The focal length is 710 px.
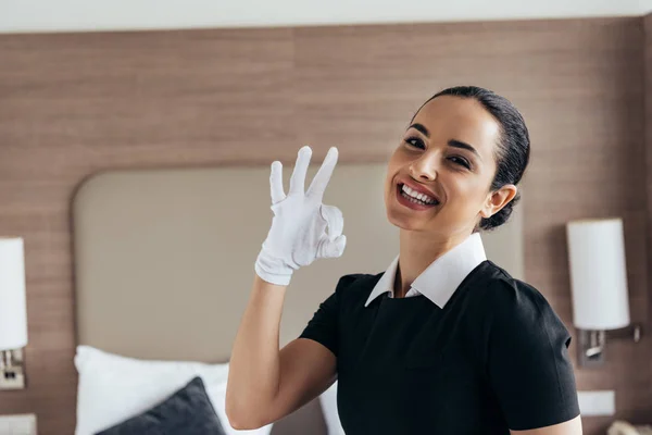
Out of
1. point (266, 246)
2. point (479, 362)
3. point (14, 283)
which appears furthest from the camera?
point (14, 283)

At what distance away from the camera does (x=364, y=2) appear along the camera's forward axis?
2.71 meters

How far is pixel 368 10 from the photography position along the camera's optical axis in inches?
107

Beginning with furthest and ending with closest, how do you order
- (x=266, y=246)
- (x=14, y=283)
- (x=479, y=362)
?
(x=14, y=283), (x=266, y=246), (x=479, y=362)

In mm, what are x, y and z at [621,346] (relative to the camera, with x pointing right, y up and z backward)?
(1159, -506, -2773)

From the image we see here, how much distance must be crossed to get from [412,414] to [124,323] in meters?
1.82

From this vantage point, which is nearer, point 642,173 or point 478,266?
point 478,266

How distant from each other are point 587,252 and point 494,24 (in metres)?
0.93

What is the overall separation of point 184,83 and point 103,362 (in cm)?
106

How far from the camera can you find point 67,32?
264cm

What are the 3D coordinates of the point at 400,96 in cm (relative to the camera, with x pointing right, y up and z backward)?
(28, 46, -270)

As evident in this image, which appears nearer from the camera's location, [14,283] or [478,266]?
[478,266]

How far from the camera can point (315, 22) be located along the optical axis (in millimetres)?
2693

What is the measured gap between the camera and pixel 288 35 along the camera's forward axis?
2676mm

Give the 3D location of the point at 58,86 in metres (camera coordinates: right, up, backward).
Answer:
(-1.00, 0.49, -2.65)

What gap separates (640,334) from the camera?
2.77m

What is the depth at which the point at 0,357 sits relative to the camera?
257 centimetres

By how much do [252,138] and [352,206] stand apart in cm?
46

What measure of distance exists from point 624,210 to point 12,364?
2404 mm

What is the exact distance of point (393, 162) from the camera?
1147 millimetres

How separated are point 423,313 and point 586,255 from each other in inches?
66.2

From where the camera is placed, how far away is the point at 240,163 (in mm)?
2678

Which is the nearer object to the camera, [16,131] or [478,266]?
[478,266]
